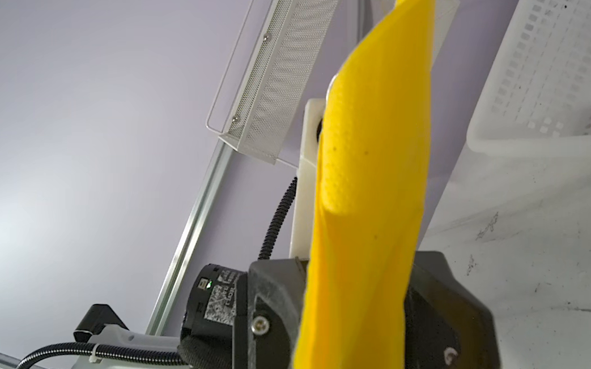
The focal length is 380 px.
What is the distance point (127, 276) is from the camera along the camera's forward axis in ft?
2.363

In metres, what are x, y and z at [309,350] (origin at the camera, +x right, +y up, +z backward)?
(0.003, -0.029, -0.072)

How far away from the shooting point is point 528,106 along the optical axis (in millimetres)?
418

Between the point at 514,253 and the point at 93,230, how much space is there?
2.233 ft

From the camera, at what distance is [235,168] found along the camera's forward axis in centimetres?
69.8

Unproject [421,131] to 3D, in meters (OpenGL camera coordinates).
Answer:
(0.030, 0.012, -0.088)

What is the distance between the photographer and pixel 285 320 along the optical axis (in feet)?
0.392

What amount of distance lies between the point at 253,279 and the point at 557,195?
396 millimetres

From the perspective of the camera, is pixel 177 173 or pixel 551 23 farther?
pixel 177 173

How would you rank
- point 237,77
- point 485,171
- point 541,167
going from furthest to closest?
point 237,77 → point 485,171 → point 541,167

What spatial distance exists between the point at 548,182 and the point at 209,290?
39.5 centimetres

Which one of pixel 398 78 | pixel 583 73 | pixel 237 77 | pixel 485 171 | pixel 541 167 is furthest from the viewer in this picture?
pixel 237 77

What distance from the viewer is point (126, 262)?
0.718 m

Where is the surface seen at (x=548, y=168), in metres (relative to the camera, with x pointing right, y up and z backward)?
(0.300, 0.018, -0.433)

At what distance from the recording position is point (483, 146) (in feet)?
1.268

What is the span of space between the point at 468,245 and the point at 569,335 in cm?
21.3

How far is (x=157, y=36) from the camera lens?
0.678 meters

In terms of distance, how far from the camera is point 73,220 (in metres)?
0.711

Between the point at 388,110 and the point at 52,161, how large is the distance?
0.760m

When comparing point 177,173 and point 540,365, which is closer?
point 540,365

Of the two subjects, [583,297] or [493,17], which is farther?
[493,17]

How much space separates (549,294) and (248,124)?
1.427ft

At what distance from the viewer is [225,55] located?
0.680 meters
